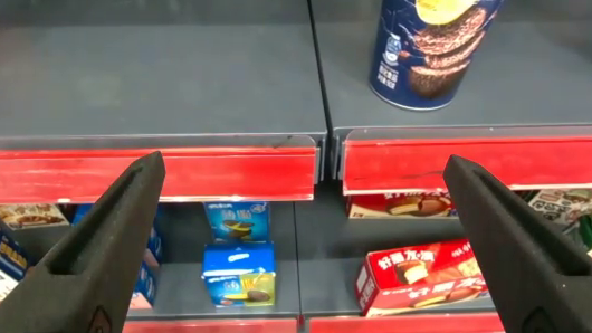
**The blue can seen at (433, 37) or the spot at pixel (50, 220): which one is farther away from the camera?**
spot at pixel (50, 220)

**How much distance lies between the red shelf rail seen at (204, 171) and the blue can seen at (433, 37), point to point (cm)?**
17.5

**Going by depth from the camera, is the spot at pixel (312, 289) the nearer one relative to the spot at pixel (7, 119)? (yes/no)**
no

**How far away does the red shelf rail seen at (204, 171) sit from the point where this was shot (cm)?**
26.1

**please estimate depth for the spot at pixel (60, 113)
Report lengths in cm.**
26.2

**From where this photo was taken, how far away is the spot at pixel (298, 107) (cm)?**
27.5

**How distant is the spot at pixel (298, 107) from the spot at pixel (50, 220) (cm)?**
59.7

